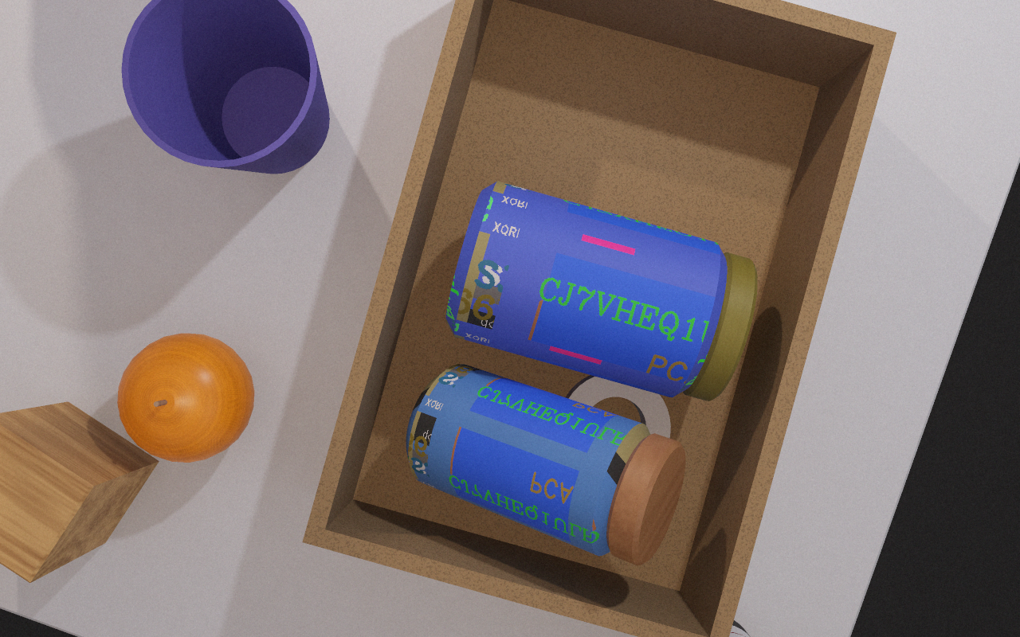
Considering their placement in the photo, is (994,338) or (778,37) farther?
(994,338)

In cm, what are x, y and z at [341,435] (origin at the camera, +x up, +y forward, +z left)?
(-5.4, 40.7, 7.7)

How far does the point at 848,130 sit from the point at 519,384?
0.639ft

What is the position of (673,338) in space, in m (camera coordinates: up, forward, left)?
(-0.009, 0.402, -0.074)

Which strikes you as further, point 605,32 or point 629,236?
point 605,32

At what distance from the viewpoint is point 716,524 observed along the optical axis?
17.52 inches

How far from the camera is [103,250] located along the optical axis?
0.483 meters

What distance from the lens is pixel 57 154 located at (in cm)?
48.4

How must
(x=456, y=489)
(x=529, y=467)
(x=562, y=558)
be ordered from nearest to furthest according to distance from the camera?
(x=529, y=467) < (x=456, y=489) < (x=562, y=558)

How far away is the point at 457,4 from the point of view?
41.0 centimetres

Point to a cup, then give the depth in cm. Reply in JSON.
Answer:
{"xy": [227, 84], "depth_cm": 47.5}

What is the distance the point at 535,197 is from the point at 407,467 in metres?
0.164

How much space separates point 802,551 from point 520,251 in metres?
0.234

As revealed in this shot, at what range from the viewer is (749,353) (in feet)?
1.551

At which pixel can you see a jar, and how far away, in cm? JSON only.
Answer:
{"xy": [547, 462], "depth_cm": 39.2}

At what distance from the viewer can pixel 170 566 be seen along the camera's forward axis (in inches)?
18.96

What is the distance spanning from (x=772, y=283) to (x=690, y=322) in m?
0.089

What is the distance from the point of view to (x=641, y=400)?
0.461 metres

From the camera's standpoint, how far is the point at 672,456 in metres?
0.391
